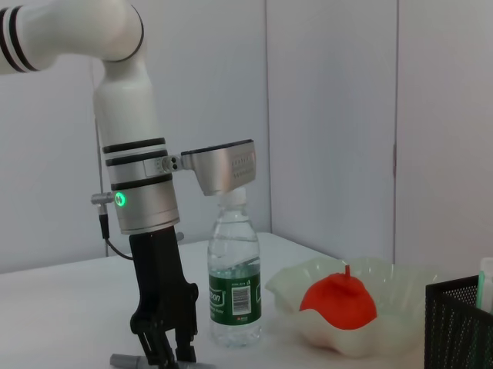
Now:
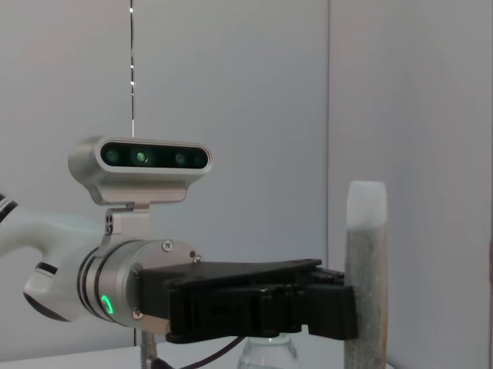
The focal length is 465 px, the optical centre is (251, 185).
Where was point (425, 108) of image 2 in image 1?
[347, 38]
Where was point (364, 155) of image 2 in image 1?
[299, 82]
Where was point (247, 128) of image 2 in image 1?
[195, 61]
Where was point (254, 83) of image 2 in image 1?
[199, 18]
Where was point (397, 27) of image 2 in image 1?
out of view
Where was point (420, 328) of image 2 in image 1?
[345, 219]
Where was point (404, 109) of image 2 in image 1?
[330, 40]
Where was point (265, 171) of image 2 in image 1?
[213, 100]
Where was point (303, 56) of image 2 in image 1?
out of view
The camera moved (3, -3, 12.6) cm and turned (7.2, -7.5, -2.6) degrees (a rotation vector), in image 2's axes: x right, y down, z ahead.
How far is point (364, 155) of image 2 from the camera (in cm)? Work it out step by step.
Match in image 1: (299, 82)
Lens distortion: small
With the camera's turn undone = (299, 82) rotated by (-7.2, 7.5, 2.6) degrees = (364, 144)
Shift in y = 144 - 155 = -11 px
Pixels from centre = 144 - 185 = -41 px
Depth = (focal length * move down - pixels from centre * move ahead) / shift = (465 * (-3) - (-41) * 12.6) / (-11) = (-1395 - (-516.6)) / (-11) = -878.4 / (-11) = 79.9 cm
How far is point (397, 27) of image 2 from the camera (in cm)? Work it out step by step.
Match in image 1: out of view, so can't triangulate
Estimated depth: about 71.0 cm
